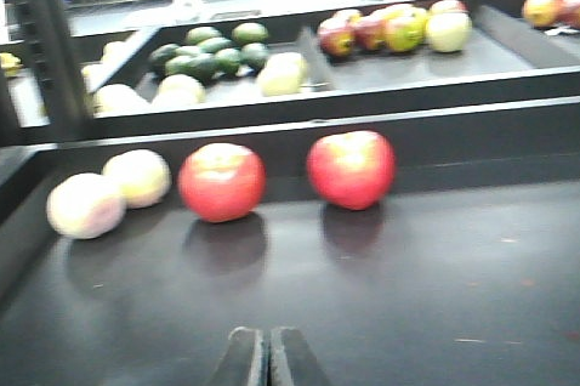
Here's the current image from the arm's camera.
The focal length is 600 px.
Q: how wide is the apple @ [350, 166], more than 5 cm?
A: Yes.
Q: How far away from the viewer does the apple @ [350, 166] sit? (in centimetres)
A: About 68.1 cm.
